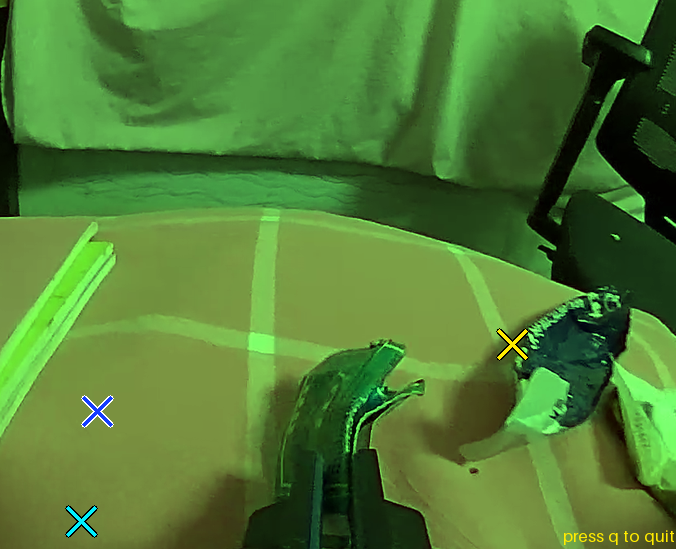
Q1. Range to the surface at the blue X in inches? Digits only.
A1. 5.5

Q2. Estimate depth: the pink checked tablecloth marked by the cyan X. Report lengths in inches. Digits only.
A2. 4.2

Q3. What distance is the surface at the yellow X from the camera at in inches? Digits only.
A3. 8.5

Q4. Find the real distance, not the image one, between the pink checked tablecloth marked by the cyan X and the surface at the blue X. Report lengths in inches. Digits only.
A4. 1.5

